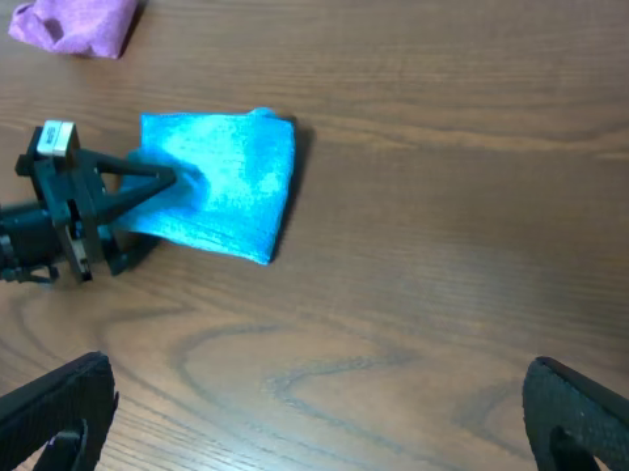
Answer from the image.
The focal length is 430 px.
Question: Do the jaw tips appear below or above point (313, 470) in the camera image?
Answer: above

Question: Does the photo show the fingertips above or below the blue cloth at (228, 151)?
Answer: below

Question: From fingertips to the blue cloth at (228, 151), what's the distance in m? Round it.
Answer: 0.32

